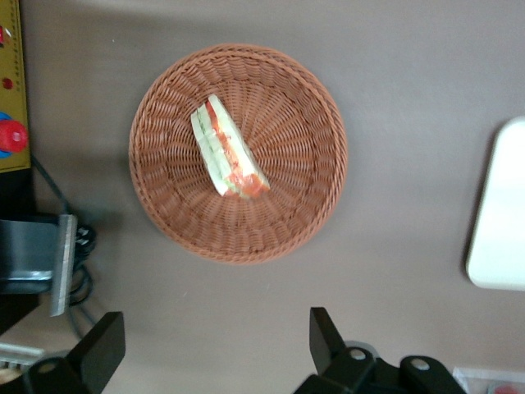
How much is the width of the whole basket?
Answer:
29.0 cm.
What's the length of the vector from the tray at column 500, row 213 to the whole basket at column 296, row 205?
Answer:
32.4 cm.
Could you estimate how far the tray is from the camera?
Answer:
49.6 cm.
